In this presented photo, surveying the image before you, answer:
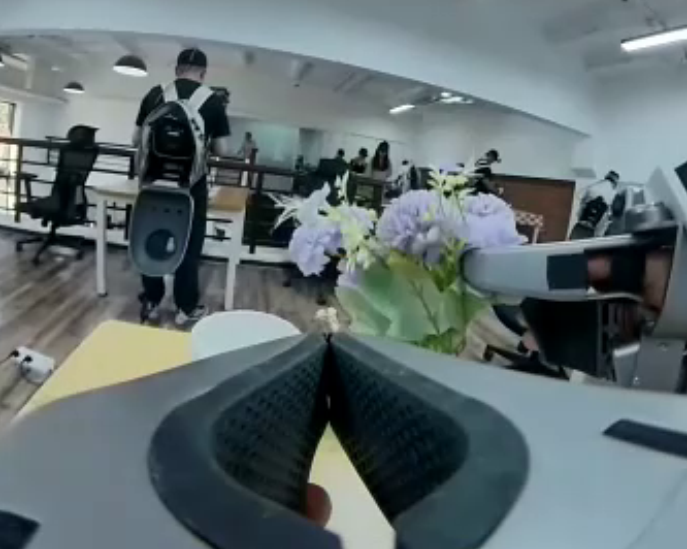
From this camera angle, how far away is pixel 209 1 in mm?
2217

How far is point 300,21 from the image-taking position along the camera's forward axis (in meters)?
2.552

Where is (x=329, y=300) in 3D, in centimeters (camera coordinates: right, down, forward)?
(-12.4, 22.8, 278.5)

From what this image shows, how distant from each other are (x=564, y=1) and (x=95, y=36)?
5.954 meters

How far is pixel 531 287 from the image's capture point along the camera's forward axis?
6.69 inches

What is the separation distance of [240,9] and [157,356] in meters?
3.445

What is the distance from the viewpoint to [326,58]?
2.778 metres

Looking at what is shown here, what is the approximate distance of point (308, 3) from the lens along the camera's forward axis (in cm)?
249.4

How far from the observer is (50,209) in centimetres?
205.2

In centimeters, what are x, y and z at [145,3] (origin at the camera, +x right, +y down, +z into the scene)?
(-209.3, -265.0, 203.4)

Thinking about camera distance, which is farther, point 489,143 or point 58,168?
point 489,143

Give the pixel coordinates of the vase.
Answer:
[244, 331]

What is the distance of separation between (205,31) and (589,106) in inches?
240.30

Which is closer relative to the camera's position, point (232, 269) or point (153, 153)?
point (153, 153)

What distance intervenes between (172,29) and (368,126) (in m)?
3.721

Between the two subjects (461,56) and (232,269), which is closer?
(232,269)

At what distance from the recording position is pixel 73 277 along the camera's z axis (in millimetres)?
2120

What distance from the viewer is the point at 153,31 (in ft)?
7.173
